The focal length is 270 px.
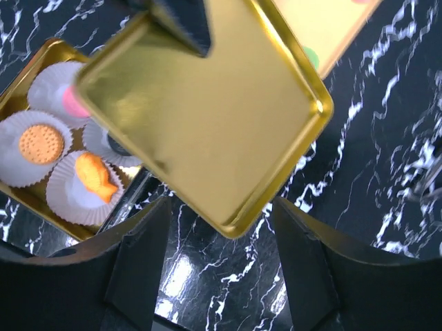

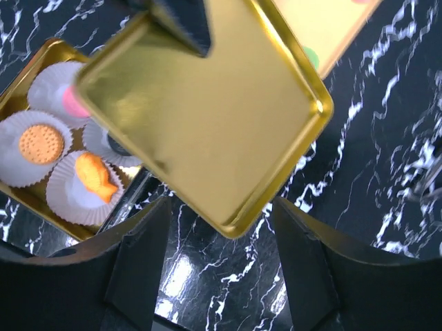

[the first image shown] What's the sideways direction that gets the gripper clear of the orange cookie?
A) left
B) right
B) right
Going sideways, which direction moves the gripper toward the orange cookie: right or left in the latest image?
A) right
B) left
B) left
